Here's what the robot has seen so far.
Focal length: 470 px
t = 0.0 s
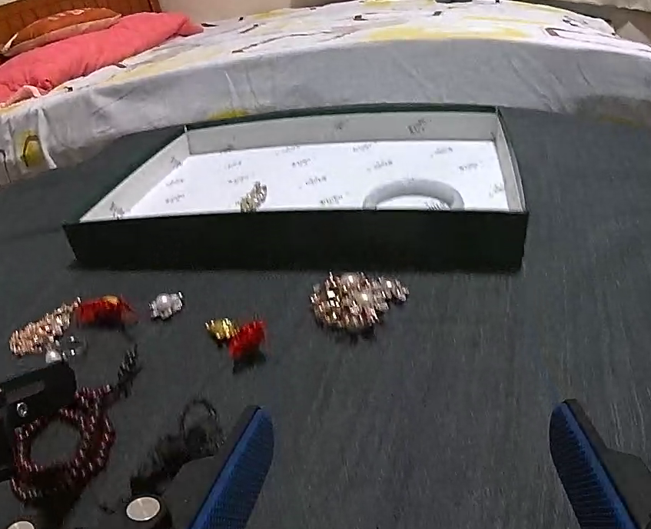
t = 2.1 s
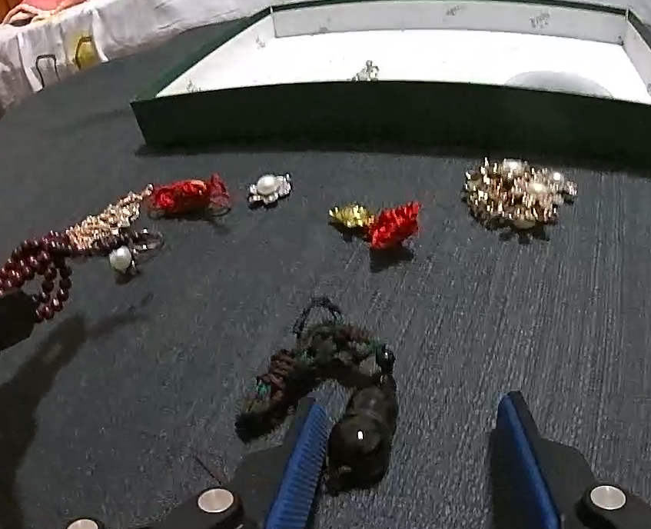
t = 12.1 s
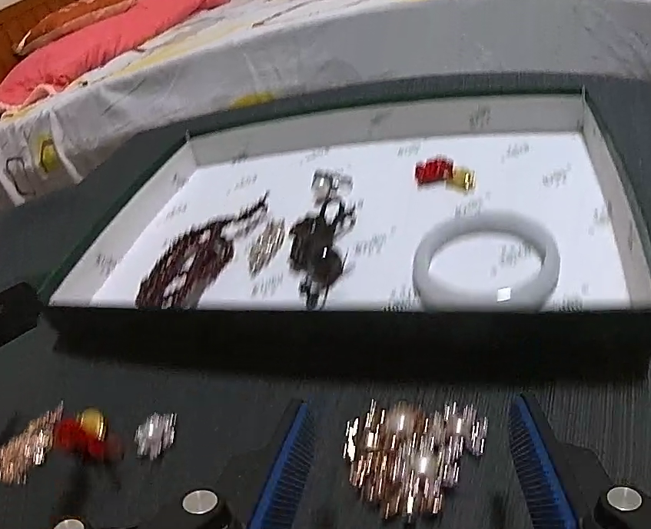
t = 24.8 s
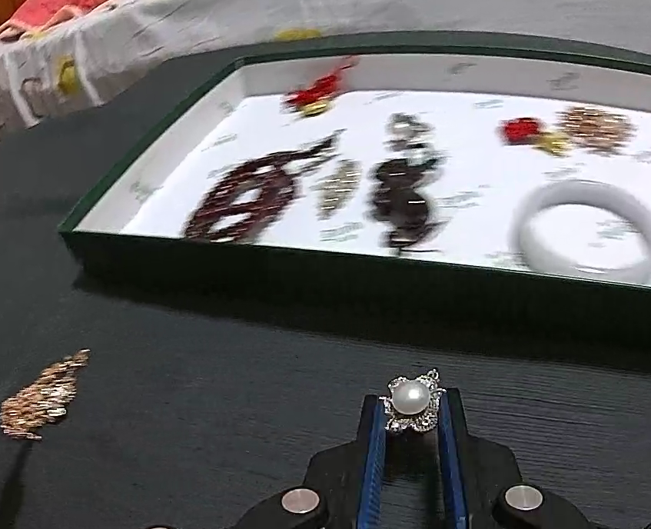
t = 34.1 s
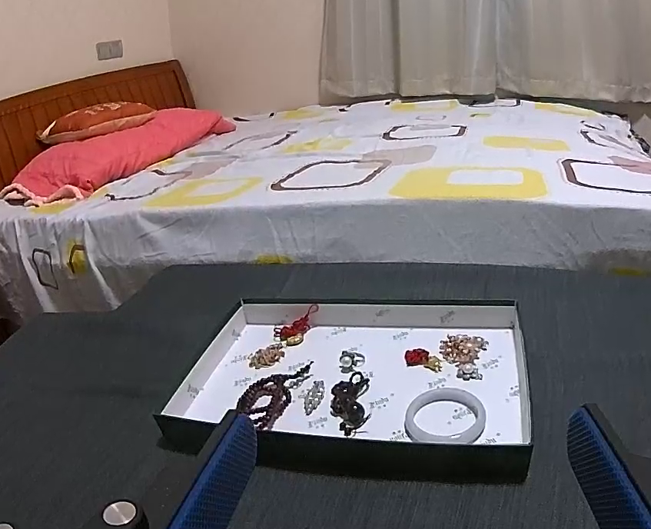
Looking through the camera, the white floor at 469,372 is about 42.4 centimetres away.
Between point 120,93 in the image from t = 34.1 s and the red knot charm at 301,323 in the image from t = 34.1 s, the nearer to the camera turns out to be the red knot charm at 301,323 in the image from t = 34.1 s.
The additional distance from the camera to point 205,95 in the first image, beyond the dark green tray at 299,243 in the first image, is 44.5 centimetres.
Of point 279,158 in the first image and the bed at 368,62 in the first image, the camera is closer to point 279,158 in the first image.
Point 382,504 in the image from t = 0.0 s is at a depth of 15.2 centimetres.
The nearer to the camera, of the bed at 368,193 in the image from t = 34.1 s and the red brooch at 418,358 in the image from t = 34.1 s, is the red brooch.
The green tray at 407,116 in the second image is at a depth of 22.2 centimetres.
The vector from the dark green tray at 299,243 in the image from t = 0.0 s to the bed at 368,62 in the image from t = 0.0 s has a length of 44.1 centimetres.
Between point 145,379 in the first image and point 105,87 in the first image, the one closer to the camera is point 145,379 in the first image.
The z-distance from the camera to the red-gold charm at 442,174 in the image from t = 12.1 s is 27.7 centimetres.
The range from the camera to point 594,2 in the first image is 144.2 centimetres.
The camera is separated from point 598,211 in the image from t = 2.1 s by 17.4 centimetres.
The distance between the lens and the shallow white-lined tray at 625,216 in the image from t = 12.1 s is 18.6 centimetres.
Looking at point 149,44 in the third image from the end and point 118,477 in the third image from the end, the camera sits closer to point 118,477 in the third image from the end.
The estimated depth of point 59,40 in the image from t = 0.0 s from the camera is 126.7 centimetres.
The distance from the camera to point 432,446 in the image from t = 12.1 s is 14.4 centimetres.
